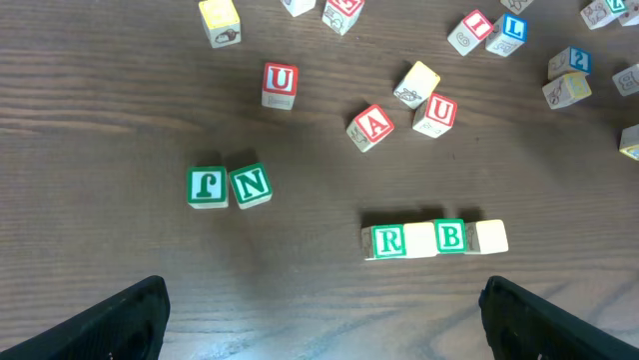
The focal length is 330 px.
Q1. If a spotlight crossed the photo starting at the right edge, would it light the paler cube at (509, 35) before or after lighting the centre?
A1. before

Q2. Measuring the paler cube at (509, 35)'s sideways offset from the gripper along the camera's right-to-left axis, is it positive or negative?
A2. negative

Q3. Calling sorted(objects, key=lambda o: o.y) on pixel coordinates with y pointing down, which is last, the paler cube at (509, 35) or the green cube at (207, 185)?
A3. the green cube

